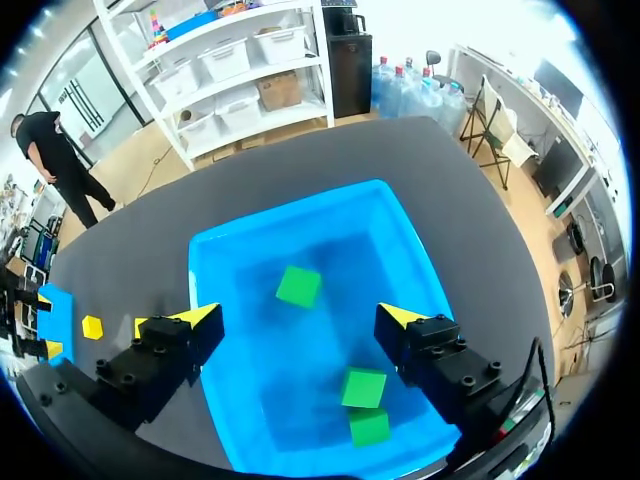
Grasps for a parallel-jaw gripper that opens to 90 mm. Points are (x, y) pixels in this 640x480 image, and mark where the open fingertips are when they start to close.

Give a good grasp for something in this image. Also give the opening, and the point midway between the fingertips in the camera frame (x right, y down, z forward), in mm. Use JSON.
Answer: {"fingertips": [[331, 377], [389, 386]], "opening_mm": 52, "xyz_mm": [45, 125, 141]}

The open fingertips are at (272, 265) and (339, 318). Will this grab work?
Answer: No

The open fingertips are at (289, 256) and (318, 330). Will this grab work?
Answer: No

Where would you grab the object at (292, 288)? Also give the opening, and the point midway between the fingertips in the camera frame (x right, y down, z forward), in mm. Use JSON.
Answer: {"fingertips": [[276, 283], [331, 299]], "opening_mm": 52, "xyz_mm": [-4, 52, 186]}

